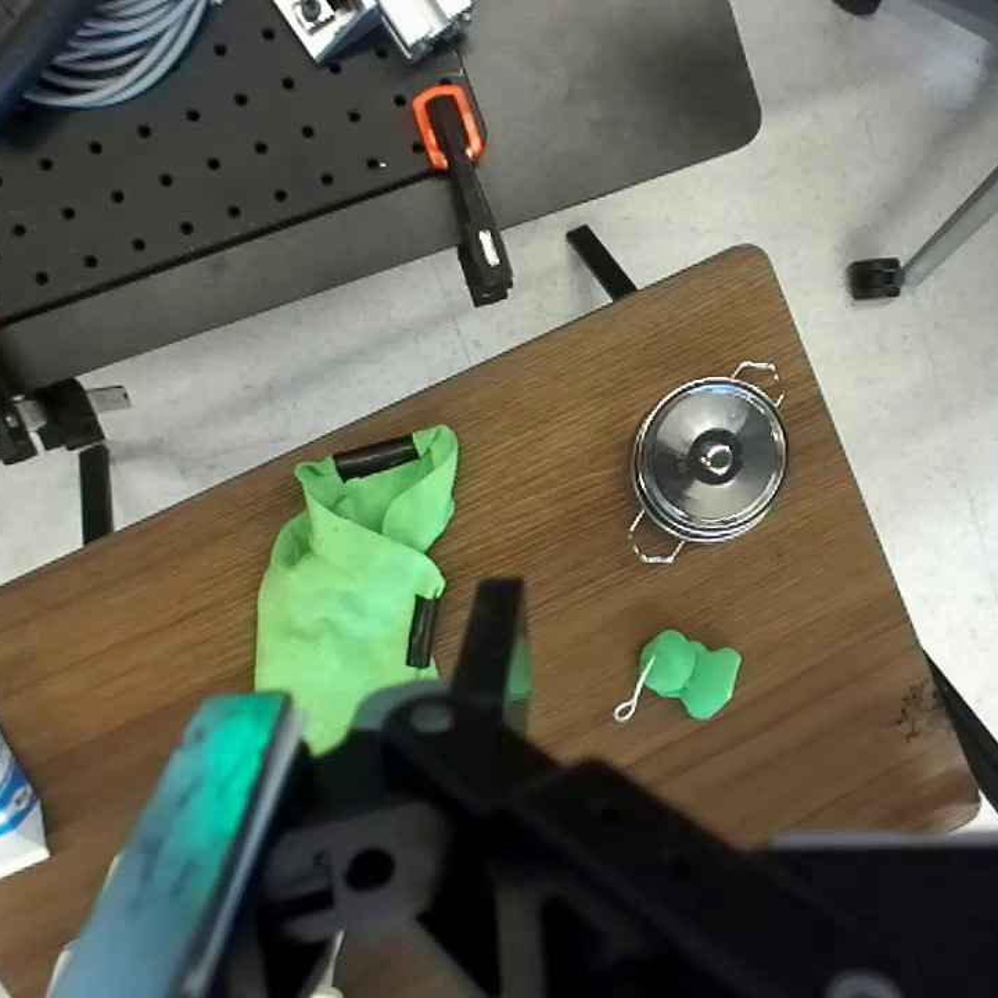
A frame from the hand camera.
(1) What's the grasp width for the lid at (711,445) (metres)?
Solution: That'd be about 0.103 m.
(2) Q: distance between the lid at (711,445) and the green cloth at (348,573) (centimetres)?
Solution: 23.1 cm
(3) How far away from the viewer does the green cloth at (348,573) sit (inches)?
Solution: 23.0 in or so.
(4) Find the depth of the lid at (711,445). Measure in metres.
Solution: That's 0.635 m.
